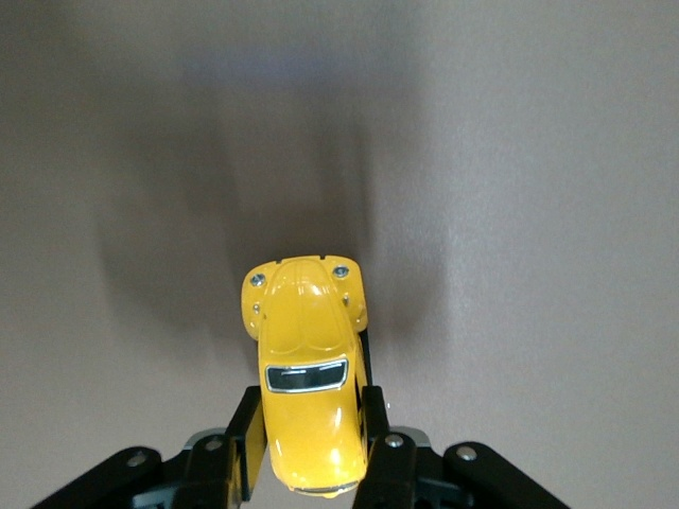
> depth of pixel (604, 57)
About 0.143 metres
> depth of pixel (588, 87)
About 0.146 metres
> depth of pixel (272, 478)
About 0.190 metres
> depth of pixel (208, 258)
About 0.168 metres
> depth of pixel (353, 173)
About 0.157 metres
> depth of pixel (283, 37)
About 0.146 metres
